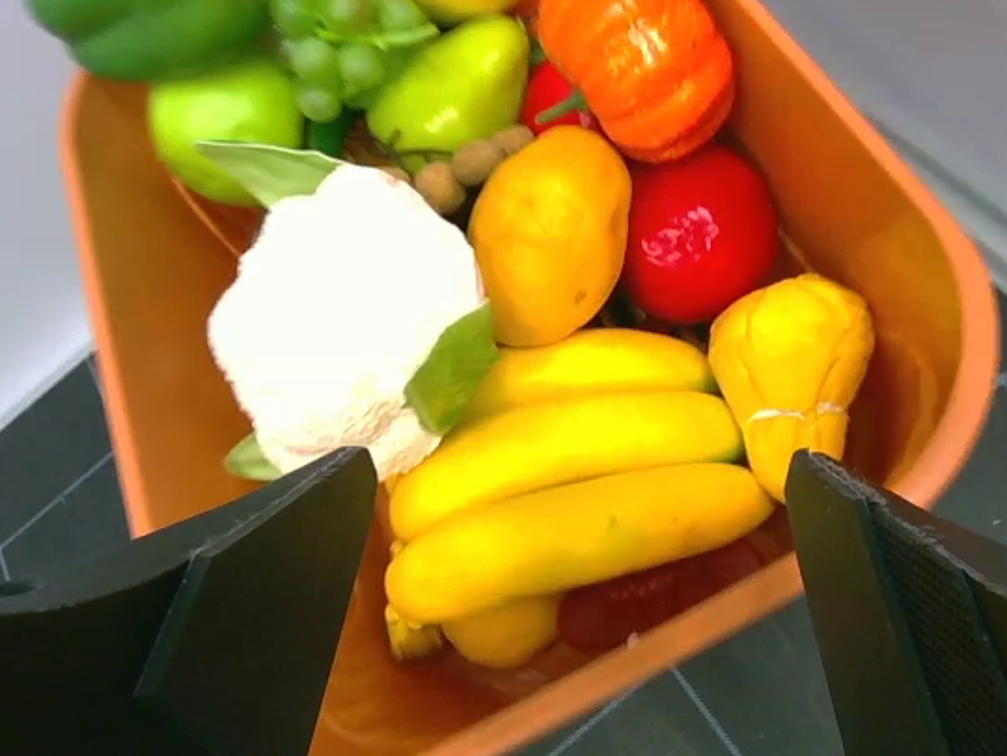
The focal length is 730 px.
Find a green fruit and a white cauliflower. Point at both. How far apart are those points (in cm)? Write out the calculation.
Green fruit: pixel (461, 88), depth ≈ 32.7 cm
White cauliflower: pixel (357, 275), depth ≈ 23.0 cm
Gap in the image plane ≈ 10.0 cm
Depth gap = 32.7 - 23.0 = 9.7 cm
Distance = sqrt(gap in the image plane^2 + depth gap^2) = sqrt(10.0^2 + 9.7^2) = 13.9 cm
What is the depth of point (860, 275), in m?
0.27
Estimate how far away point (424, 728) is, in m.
0.26
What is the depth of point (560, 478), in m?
0.27
